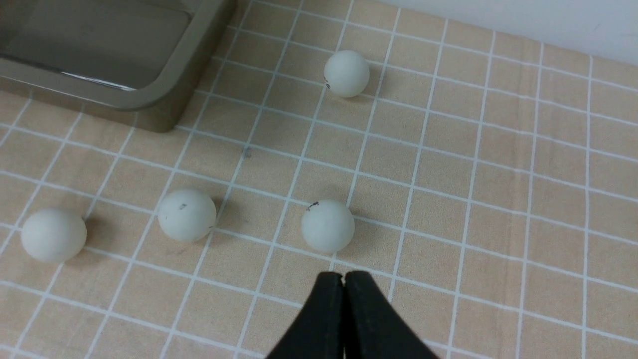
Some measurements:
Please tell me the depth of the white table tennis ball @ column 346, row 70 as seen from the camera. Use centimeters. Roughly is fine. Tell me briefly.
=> 38 cm from the camera.
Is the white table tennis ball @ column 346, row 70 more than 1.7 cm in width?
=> yep
